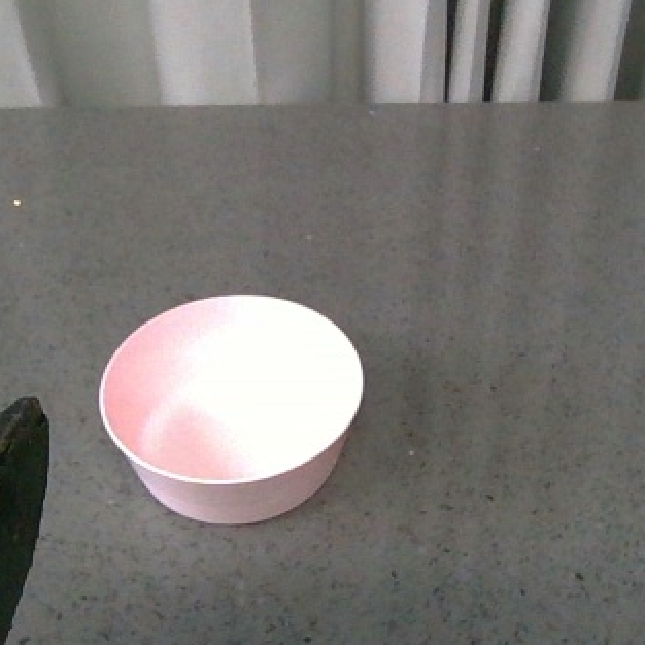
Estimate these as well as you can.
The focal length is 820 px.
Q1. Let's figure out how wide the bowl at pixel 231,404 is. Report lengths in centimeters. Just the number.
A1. 12.1

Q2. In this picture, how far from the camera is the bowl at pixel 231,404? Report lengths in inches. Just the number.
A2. 16.8

